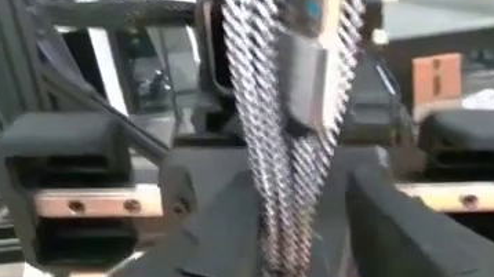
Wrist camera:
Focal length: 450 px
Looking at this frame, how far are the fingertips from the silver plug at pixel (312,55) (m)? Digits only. 0.040
